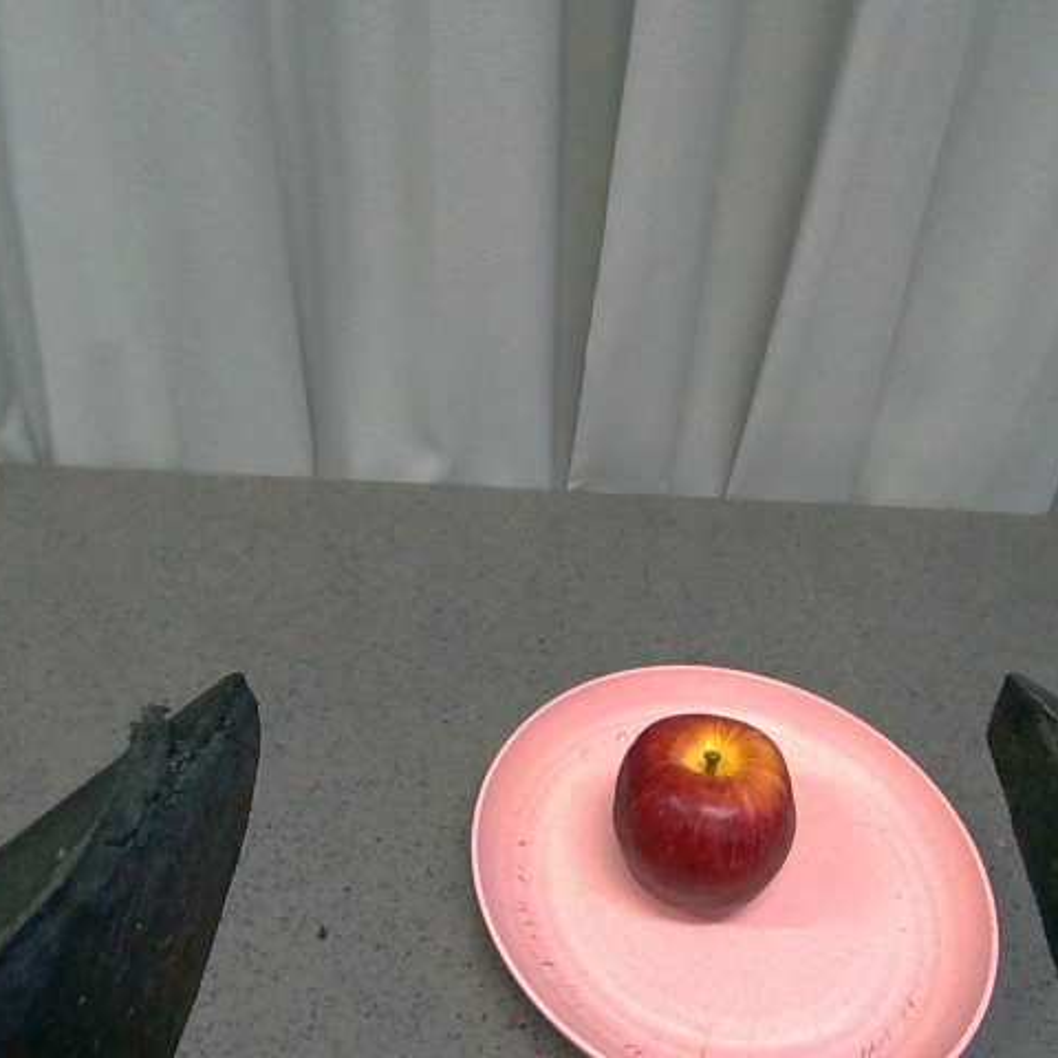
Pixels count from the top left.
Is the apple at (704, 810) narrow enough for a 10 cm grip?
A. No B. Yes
B.
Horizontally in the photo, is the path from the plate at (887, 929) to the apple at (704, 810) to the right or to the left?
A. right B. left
B.
